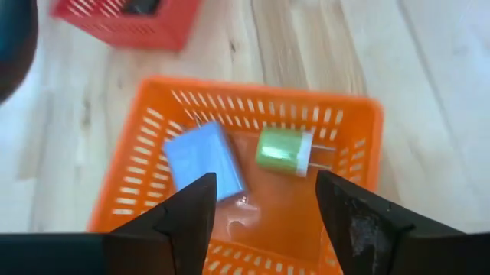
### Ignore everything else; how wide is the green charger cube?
About 1.3 inches, judging by the image.

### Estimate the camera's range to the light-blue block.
Estimated at 6.8 inches.

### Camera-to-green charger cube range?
Around 6.4 inches.

